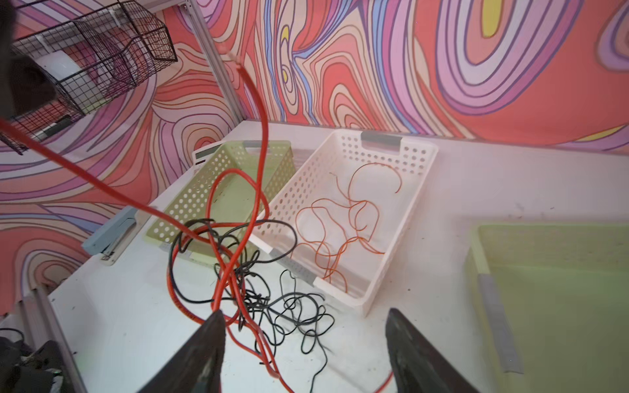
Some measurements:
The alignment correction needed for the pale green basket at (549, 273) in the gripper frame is 32.1 cm to the right and 12.3 cm down.
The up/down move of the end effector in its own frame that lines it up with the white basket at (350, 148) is 4.4 cm down.
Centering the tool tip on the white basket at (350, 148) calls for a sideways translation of 11.3 cm to the right.
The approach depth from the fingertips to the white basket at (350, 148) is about 41.6 cm.
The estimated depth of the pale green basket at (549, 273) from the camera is 28.3 cm.
